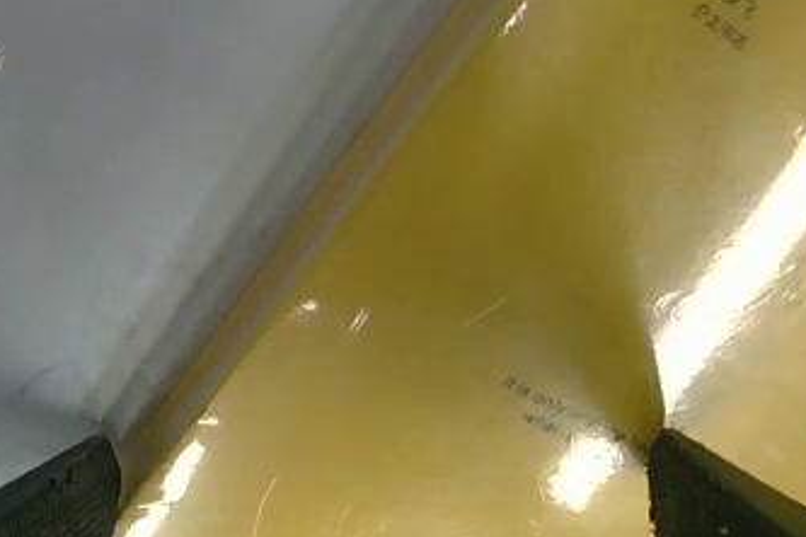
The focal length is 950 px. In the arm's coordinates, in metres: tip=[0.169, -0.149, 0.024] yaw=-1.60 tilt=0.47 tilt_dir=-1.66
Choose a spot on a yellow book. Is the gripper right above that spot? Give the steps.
Yellow book: pixel (773, 122)
Where the gripper would land: (375, 447)
Offset right in the picture ≈ 0.054 m
Offset up in the picture ≈ 0.051 m
Picture right, in the arm's axes = (cos(yaw), sin(yaw)) = (cos(-1.60), sin(-1.60)) = (-0.029, -1.000)
Picture up, in the arm's axes = (-sin(yaw), cos(yaw)) = (1.000, -0.029)
Move = offset right * picture right + offset up * picture up = 0.054 * (-0.029, -1.000) + 0.051 * (1.000, -0.029) = (0.049, -0.055) m
Goal = tip + move = (0.169, -0.149) + (0.049, -0.055) = (0.218, -0.204) m
Length of the move = sqrt(0.049^2 + (-0.055)^2) = 0.074 m
Lined up (within 0.02 m)? 0.074 >= 0.02, so no
